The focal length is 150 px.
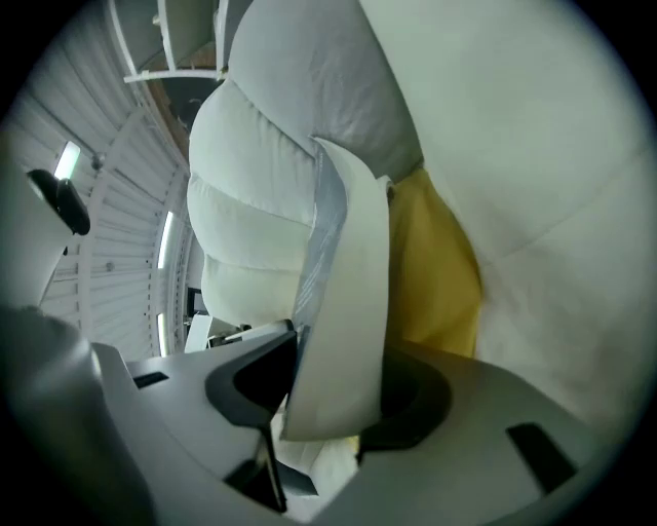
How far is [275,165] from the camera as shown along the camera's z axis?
21.3 cm

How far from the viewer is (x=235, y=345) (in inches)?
2.58

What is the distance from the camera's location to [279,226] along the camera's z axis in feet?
0.965

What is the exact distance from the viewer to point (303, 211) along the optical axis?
26.9cm

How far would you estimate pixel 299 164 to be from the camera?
0.212 metres

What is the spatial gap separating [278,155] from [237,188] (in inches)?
4.04

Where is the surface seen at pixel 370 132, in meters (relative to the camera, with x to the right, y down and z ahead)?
(0.039, -0.124, 0.125)

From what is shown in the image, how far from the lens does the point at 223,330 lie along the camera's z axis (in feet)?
0.576

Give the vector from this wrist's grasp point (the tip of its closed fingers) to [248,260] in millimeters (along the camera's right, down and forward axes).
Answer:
(-183, -46, 227)

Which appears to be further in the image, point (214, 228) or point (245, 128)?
point (214, 228)

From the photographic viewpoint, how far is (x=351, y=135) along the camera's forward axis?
5.27 inches

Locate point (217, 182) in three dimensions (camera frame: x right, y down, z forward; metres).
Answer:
(-0.218, -0.144, 0.240)

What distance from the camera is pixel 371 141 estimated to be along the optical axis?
133 mm

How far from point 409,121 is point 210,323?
319 mm

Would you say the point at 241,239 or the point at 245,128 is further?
the point at 241,239

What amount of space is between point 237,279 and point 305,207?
249 millimetres

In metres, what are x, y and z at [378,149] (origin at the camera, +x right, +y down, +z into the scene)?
(0.050, -0.113, 0.138)

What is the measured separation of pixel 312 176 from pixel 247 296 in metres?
0.304

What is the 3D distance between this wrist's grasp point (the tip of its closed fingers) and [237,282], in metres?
0.326

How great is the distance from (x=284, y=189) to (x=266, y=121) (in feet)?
0.356

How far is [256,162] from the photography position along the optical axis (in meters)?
0.210

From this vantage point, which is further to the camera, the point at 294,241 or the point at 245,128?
the point at 294,241

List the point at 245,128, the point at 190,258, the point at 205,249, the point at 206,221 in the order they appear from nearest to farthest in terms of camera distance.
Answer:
the point at 245,128 → the point at 206,221 → the point at 205,249 → the point at 190,258

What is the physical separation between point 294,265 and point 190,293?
5357 mm

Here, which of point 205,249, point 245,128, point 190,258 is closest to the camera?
point 245,128
